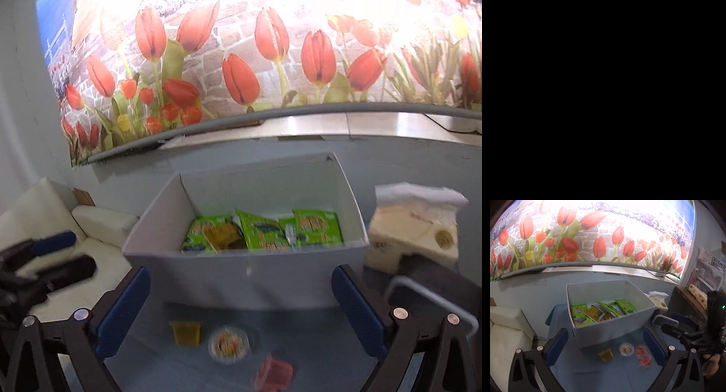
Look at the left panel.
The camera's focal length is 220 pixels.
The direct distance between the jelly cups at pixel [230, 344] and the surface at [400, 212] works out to 0.260m.
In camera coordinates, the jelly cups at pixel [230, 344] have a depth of 0.204m.
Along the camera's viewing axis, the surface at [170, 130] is 0.460m out.
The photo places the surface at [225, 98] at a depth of 0.388m.
